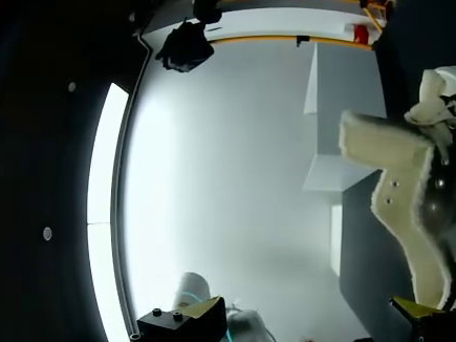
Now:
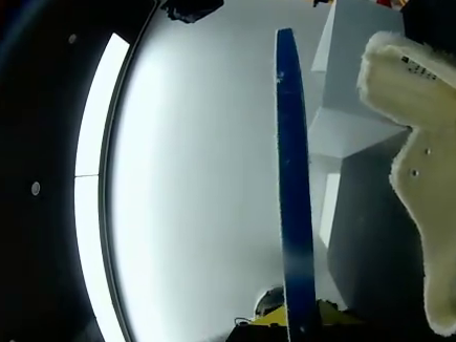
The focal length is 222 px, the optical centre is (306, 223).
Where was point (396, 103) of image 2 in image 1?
[367, 155]
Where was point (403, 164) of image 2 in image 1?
[378, 196]
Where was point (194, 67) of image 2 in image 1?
[193, 114]
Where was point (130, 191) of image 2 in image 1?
[143, 236]
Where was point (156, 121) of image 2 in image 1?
[162, 168]
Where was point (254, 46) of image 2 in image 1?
[247, 89]
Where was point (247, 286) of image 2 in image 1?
[266, 321]
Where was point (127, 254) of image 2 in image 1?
[144, 297]
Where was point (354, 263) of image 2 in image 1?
[363, 282]
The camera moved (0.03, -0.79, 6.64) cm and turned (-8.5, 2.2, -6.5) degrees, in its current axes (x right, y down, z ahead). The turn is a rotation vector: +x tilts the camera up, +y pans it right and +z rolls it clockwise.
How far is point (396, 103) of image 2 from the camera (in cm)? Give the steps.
In image 1: (367, 155)
Lens distortion: too large to triangulate
Estimated depth ≈ 11.8 cm
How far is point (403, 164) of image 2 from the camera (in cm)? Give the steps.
In image 1: (378, 196)
Lens distortion: too large to triangulate
Estimated depth ≈ 14.0 cm
